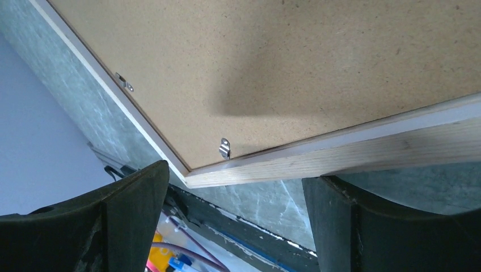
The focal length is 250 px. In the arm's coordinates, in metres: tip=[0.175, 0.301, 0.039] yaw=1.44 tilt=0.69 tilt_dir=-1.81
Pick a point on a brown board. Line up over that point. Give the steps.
Brown board: pixel (264, 73)
Spot straight below the gripper: (255, 146)
Gap right in the image ≈ 0.004 m
Gap up in the image ≈ 0.055 m
Image right, in the arm's axes = (cos(yaw), sin(yaw)) = (cos(1.44), sin(1.44)) = (0.130, 0.991)
Image up, in the arm's axes = (-sin(yaw), cos(yaw)) = (-0.991, 0.130)
Move = gap right * image right + gap up * image up = 0.004 * (0.130, 0.991) + 0.055 * (-0.991, 0.130) = (-0.054, 0.011) m
New position = tip + move = (0.175, 0.301) + (-0.054, 0.011) = (0.121, 0.312) m
Length of the move = sqrt((-0.054)^2 + 0.011^2) = 0.055 m
Already lined up (within 0.02 m)? 0.055 >= 0.02, so no
